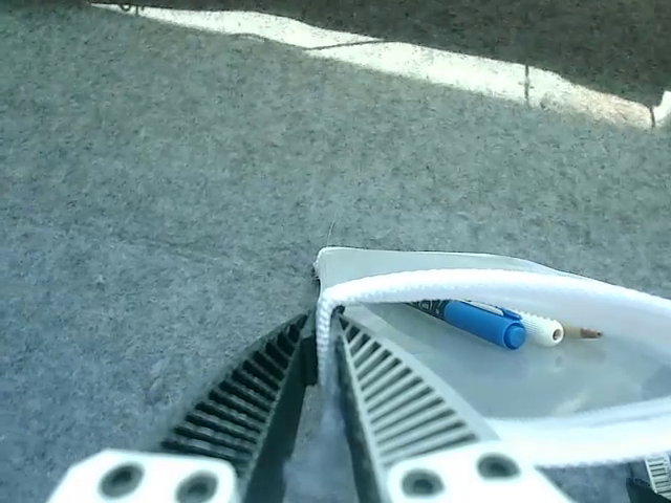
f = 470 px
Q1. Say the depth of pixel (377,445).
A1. ~86 millimetres

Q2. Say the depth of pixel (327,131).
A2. ~355 millimetres

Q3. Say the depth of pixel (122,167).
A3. ~343 millimetres

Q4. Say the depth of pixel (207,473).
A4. ~75 millimetres

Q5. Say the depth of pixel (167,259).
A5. ~322 millimetres

